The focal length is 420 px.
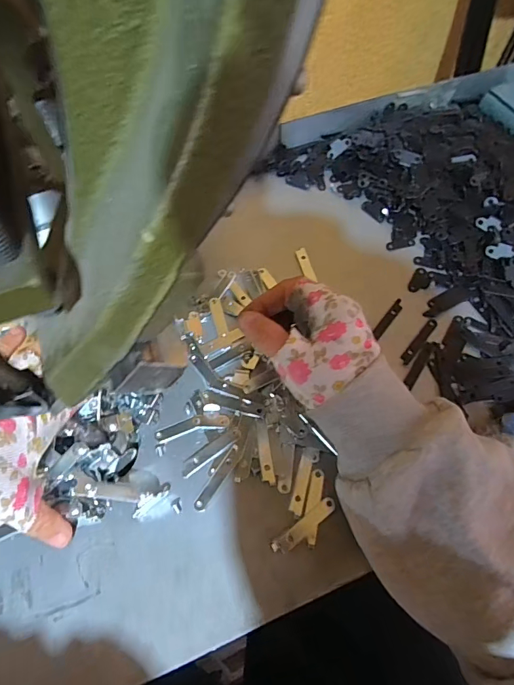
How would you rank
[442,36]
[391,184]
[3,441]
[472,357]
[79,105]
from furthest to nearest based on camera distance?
[442,36] → [391,184] → [472,357] → [3,441] → [79,105]

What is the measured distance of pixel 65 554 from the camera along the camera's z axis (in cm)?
29.4

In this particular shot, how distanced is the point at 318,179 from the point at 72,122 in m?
0.385

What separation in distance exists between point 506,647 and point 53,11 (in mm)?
332

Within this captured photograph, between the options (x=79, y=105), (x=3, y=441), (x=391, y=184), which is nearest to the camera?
(x=79, y=105)

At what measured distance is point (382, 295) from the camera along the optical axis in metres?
0.387

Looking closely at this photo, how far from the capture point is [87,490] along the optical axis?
0.961 ft

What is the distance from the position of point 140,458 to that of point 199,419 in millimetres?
53

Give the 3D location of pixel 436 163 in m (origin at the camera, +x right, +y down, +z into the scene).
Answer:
(0.187, -0.186, 0.439)

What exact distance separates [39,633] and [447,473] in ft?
0.896

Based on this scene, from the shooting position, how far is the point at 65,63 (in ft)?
0.304

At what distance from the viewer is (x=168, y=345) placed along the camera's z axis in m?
0.363

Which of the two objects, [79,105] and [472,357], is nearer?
[79,105]

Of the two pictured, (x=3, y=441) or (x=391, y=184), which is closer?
(x=3, y=441)

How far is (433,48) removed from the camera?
1255 mm

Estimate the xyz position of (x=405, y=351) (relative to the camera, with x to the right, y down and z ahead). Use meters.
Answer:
(0.127, 0.008, 0.362)

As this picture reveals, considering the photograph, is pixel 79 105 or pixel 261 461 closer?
pixel 79 105

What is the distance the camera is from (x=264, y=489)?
1.019 feet

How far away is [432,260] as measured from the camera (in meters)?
0.404

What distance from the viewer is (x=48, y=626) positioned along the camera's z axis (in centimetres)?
27.3

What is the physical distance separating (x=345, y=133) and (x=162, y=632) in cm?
48.5

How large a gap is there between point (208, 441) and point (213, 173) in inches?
10.29

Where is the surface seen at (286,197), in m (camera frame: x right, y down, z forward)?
(0.031, -0.153, 0.446)
